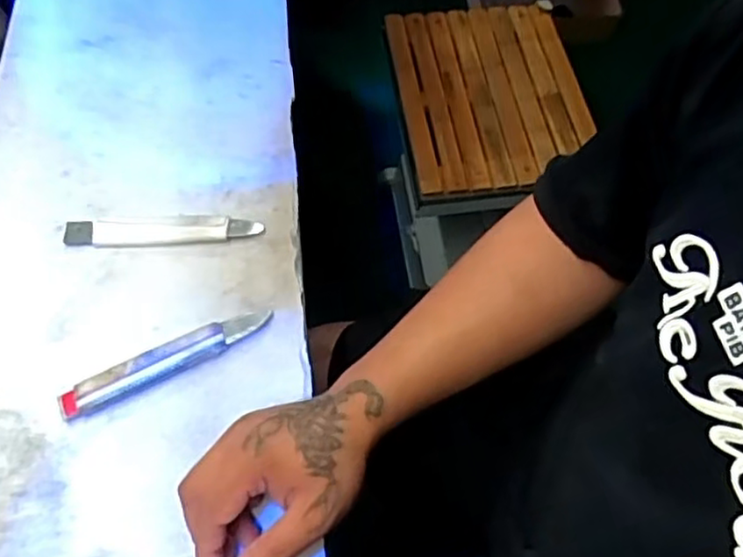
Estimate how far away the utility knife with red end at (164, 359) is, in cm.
54.4
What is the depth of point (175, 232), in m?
0.603
